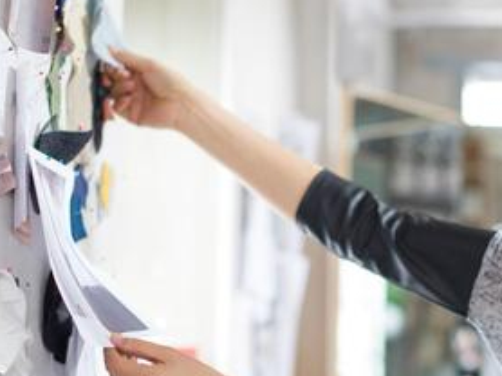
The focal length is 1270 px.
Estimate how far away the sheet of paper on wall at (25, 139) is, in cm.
105.8
